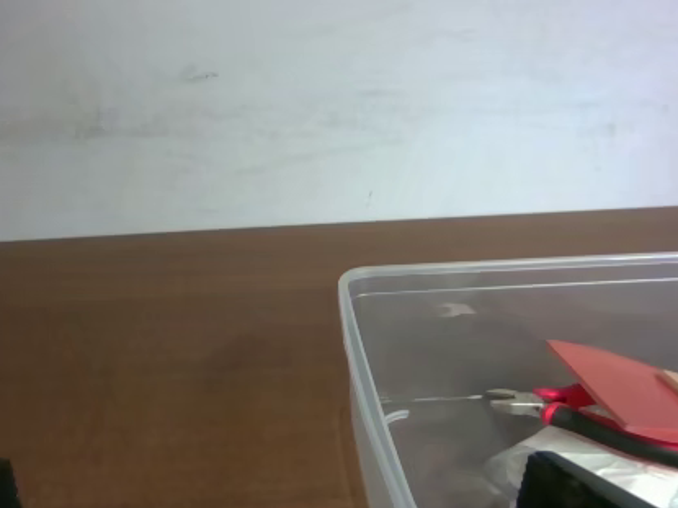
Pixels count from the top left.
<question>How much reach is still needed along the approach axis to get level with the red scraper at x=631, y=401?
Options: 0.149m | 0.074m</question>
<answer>0.149m</answer>
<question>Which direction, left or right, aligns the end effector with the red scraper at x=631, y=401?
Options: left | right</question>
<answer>right</answer>
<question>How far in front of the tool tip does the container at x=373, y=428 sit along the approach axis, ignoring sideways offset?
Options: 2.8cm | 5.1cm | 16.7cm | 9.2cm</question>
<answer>9.2cm</answer>
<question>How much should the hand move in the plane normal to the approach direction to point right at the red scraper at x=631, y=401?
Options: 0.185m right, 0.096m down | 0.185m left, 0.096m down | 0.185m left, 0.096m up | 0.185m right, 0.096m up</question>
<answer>0.185m right, 0.096m down</answer>
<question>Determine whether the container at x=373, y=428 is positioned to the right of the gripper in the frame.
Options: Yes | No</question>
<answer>Yes</answer>
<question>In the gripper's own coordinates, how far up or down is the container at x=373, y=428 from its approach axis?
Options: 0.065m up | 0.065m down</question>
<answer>0.065m down</answer>
